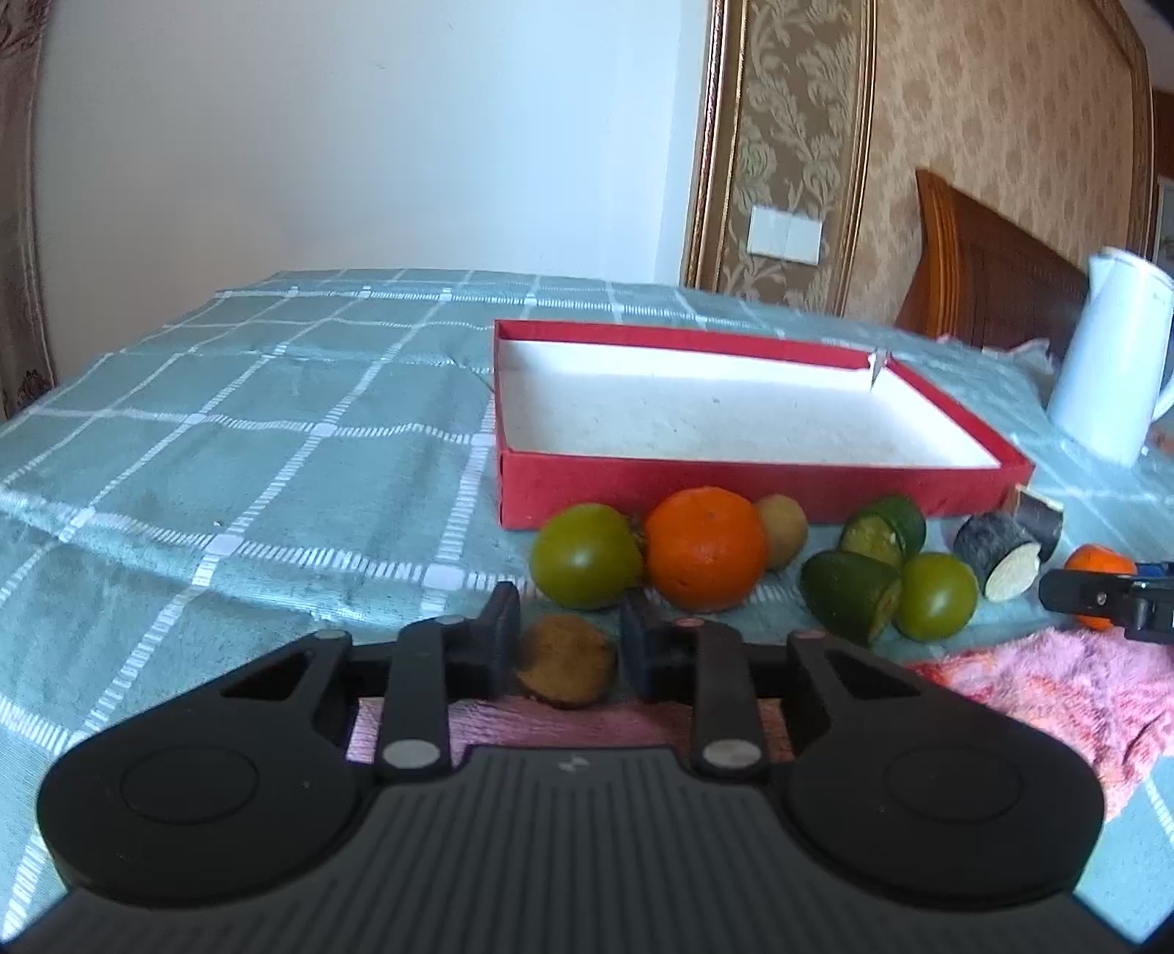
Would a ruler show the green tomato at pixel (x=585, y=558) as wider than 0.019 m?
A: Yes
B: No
A
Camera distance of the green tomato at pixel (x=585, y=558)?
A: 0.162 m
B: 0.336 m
A
